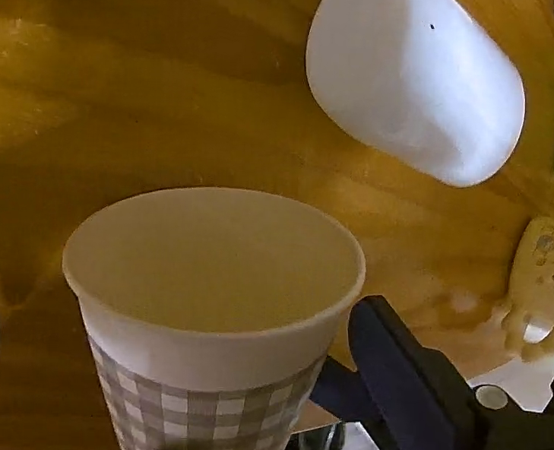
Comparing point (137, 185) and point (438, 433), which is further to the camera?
point (137, 185)

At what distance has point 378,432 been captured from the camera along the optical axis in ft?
0.542

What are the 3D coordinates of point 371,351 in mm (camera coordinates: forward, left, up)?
(108, -23, -30)

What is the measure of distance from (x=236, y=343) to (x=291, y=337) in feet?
0.037

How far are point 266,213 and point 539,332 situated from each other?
14.08 inches

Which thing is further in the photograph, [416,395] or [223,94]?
[223,94]

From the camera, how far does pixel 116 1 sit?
0.114 metres

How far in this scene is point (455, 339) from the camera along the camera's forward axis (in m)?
0.348

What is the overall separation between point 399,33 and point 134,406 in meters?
0.122

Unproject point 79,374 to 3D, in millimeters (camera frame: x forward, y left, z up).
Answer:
(140, 63, -51)

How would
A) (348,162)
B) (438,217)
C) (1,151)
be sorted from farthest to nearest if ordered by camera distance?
(438,217) > (348,162) > (1,151)

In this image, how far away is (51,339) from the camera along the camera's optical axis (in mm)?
129

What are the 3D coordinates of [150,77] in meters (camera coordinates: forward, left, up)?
(0.128, 0.036, 0.043)

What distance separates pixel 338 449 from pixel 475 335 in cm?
44.8

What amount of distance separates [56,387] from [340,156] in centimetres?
13.9

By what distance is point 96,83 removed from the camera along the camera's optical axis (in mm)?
117

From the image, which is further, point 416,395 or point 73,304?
point 73,304

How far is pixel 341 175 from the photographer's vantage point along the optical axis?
0.195 metres

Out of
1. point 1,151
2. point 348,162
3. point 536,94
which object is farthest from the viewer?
point 536,94

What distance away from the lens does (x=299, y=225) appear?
132mm

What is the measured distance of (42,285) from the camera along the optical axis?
12.3cm

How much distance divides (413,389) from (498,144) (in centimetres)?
12.3

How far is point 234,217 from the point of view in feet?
0.446
